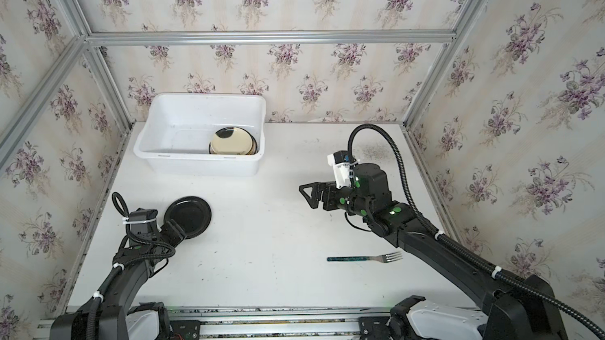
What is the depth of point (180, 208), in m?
0.960
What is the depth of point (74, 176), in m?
0.932
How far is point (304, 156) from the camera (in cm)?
114.2
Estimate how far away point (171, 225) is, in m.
0.813
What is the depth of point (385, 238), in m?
0.615
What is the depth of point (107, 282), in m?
0.508
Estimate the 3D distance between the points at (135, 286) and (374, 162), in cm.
90.2
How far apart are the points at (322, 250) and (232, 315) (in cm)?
31.3
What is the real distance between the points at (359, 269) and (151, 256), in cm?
58.0
